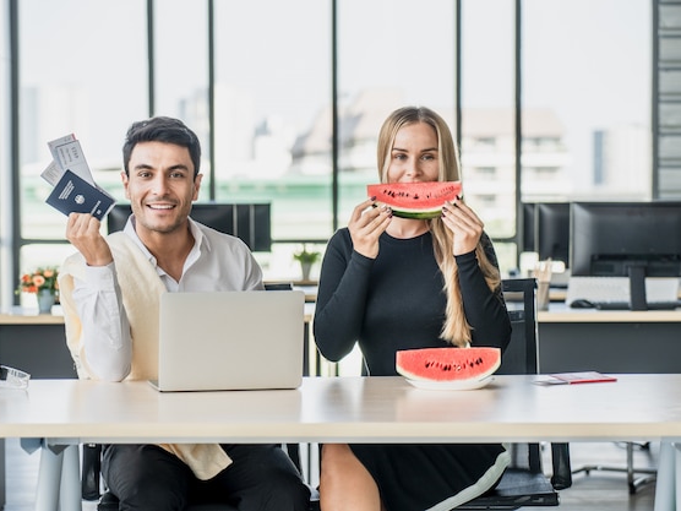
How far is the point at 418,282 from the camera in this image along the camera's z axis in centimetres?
279

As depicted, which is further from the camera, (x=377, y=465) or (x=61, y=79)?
(x=61, y=79)

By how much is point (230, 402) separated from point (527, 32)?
20.5 feet

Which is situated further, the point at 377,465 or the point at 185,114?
the point at 185,114

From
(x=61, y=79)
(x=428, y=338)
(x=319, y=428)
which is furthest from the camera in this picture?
(x=61, y=79)

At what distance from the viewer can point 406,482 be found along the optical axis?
2420mm

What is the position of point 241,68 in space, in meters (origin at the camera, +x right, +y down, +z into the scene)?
(-0.72, -1.37, 7.92)

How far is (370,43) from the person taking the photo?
26.0ft

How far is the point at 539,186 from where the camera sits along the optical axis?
7993 millimetres

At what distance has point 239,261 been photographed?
2856 millimetres

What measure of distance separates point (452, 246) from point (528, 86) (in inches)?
212

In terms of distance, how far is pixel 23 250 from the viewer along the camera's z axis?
7958 mm

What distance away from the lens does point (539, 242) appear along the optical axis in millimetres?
5177

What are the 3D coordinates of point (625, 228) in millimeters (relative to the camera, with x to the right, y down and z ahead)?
(1202, -114, 4607)

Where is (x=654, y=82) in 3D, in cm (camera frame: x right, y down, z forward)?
(228, -125, 792)

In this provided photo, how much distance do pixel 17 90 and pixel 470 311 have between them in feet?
19.8

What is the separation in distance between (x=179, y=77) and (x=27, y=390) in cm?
574

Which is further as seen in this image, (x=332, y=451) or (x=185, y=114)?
(x=185, y=114)

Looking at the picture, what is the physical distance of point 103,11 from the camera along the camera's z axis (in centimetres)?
793

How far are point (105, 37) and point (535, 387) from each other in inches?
243

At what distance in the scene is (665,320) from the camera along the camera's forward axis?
440cm

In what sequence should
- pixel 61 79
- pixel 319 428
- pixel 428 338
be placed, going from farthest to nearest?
pixel 61 79 > pixel 428 338 > pixel 319 428

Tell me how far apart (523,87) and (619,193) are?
3.47 feet
